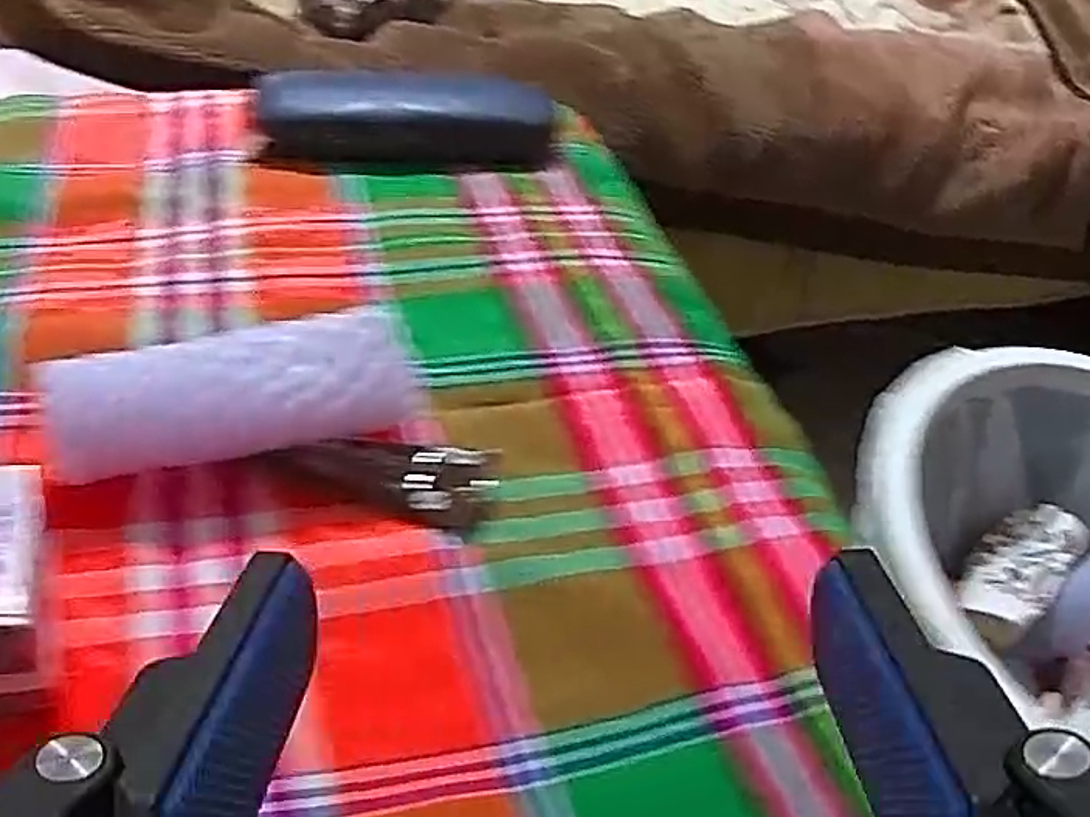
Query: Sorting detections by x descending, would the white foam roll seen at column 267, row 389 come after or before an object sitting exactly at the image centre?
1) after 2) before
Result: 1)
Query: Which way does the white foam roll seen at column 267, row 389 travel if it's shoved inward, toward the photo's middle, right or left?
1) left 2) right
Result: 2)
